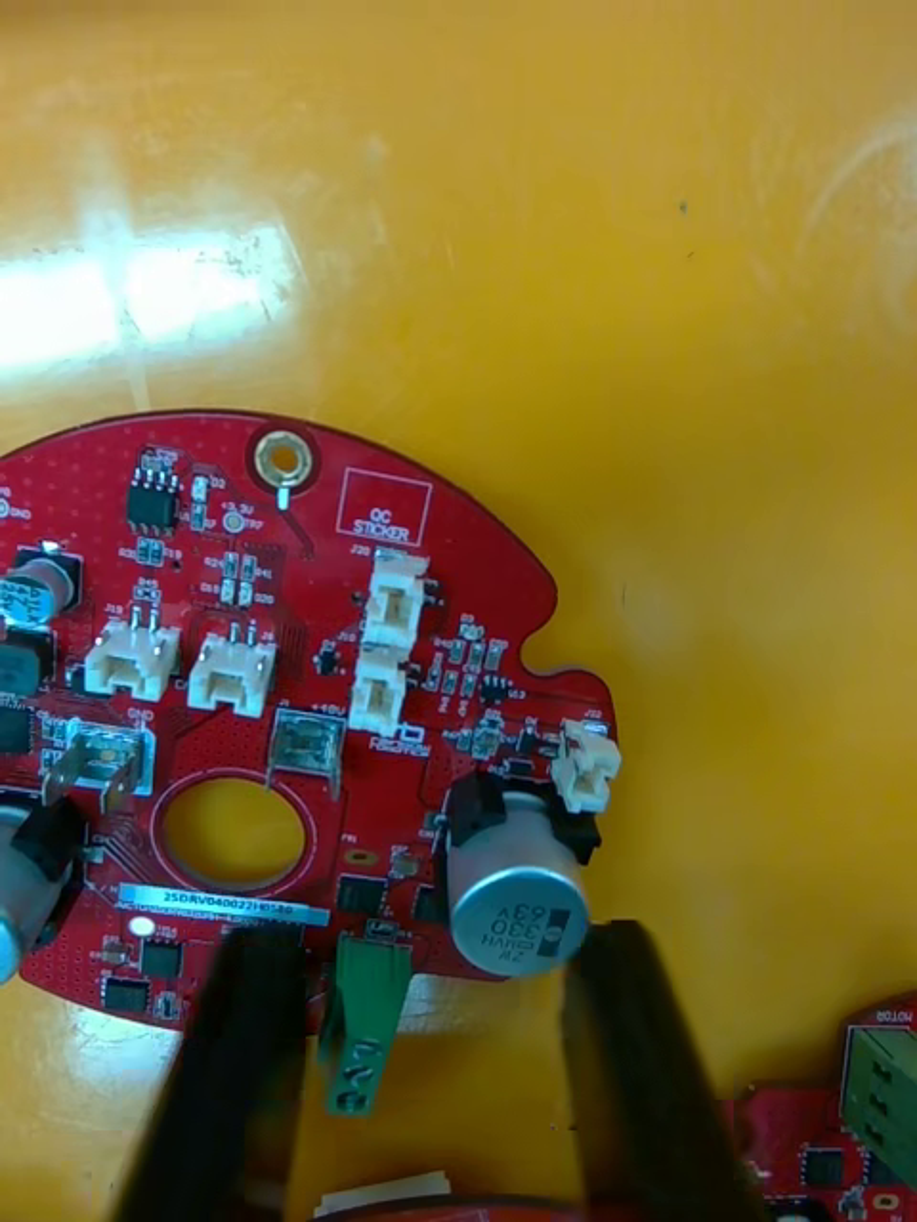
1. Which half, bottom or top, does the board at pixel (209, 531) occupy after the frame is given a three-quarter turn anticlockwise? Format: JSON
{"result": "top"}
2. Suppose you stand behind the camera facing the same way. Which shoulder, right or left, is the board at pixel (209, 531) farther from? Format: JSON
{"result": "right"}
